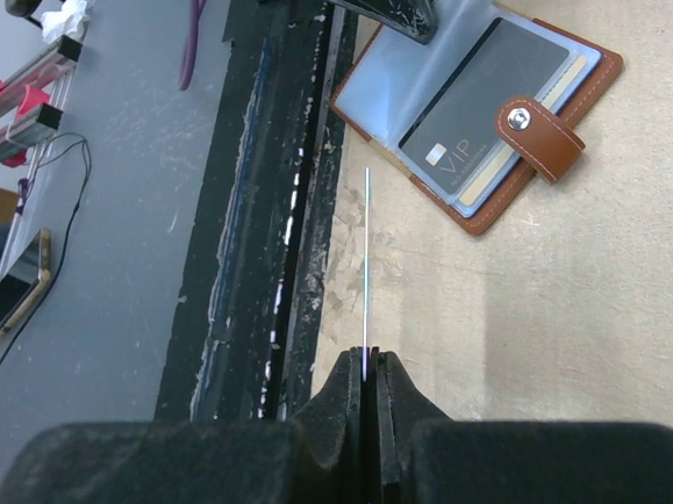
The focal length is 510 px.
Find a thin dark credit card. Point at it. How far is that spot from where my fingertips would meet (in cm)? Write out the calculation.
Where the fingertips would meet: pixel (371, 341), depth ≈ 14.8 cm
Thin dark credit card: pixel (514, 59), depth ≈ 24.7 cm
Ahead = object depth - fingertip depth = 24.7 - 14.8 = 9.9 cm
Right of the fingertips ≈ 6.9 cm
Down from the fingertips ≈ -12.1 cm
Total distance = √(ahead² + right² + down²) = √(9.9² + 6.9² + (-12.1)²) = 17.1 cm
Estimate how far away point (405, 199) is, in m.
0.283
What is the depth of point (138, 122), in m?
0.522
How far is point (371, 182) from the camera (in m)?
0.302
